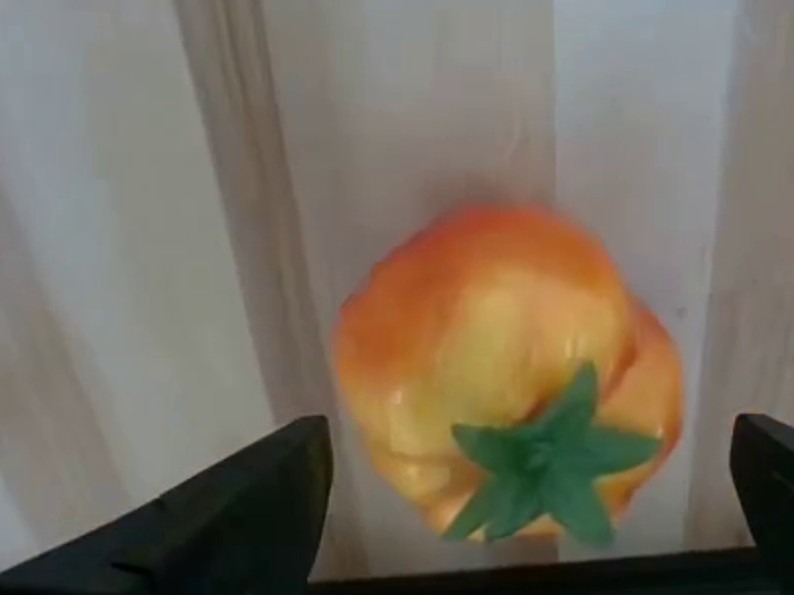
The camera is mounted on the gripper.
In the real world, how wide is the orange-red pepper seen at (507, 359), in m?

0.065

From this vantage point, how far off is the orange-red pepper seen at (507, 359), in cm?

12.4

